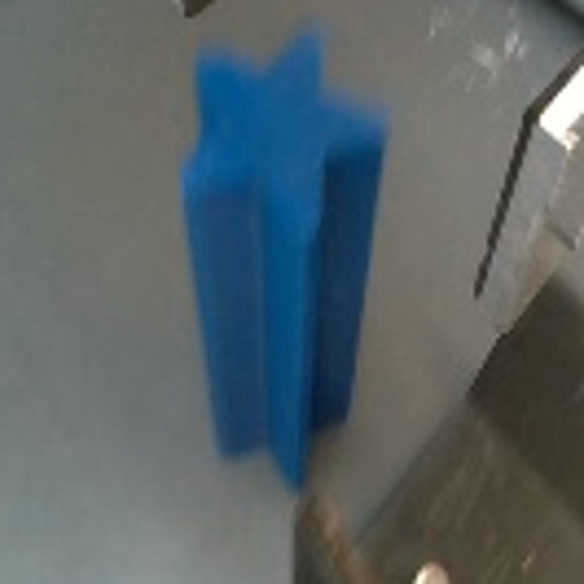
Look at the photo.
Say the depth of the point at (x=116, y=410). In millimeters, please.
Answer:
approx. 224 millimeters
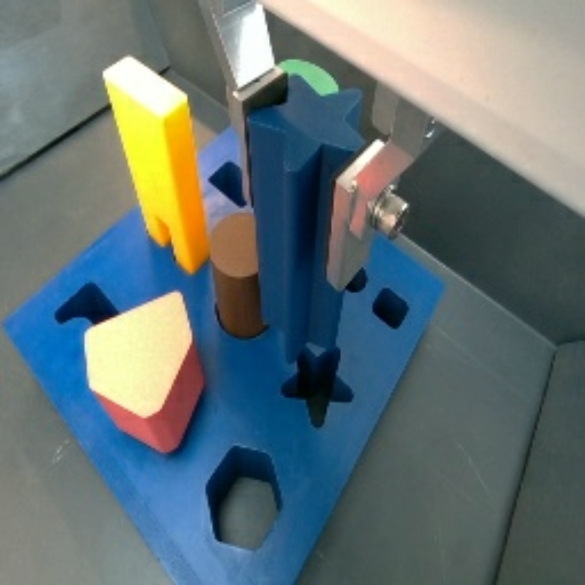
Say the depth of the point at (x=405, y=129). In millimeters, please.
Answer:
approx. 93 millimeters
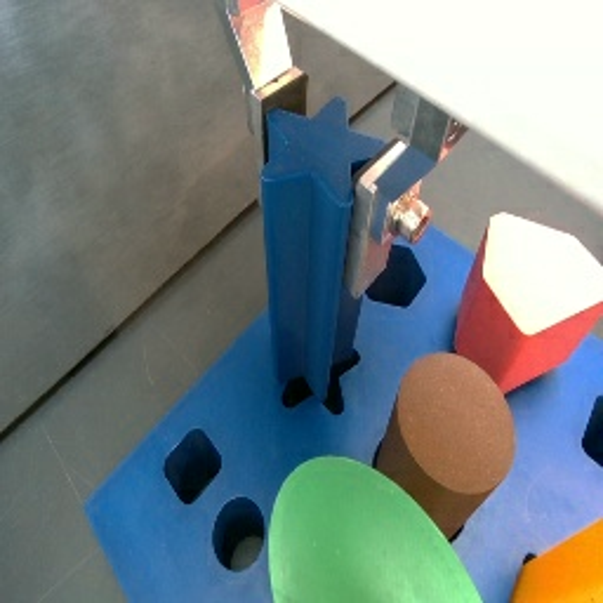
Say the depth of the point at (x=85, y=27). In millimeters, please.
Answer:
approx. 257 millimeters
